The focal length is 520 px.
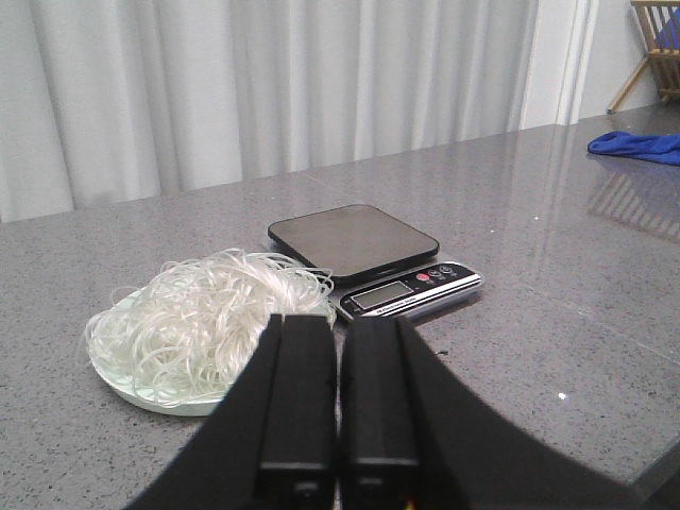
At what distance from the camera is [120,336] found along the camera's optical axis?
0.373m

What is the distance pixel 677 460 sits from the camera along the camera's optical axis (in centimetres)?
31.9

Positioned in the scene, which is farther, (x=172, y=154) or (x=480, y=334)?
(x=172, y=154)

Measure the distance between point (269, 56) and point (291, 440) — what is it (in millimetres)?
794

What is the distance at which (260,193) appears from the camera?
76.3cm

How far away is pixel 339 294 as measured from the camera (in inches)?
17.75

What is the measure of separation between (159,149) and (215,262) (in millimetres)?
434

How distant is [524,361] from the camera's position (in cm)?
40.4

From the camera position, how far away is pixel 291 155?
86.3cm

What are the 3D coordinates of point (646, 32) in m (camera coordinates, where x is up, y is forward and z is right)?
(0.474, 1.250, 0.728)

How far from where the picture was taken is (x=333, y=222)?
565 mm

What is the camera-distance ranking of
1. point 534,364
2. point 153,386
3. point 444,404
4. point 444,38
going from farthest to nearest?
point 444,38
point 534,364
point 153,386
point 444,404

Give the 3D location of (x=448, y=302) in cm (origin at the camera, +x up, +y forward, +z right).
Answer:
(-6.3, 46.3, 9.6)

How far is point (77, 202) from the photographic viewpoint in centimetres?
71.2

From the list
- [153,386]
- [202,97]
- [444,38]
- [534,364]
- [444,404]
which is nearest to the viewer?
[444,404]

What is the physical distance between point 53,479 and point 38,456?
24mm

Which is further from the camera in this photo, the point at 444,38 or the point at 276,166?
the point at 444,38

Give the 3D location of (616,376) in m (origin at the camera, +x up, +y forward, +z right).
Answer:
(-0.107, 0.389, 0.204)

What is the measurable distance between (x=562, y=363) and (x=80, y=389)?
356 millimetres

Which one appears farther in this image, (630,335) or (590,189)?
(590,189)

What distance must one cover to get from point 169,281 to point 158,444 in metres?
0.116

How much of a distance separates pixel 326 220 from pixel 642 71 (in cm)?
112.4

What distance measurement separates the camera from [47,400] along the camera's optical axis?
362mm
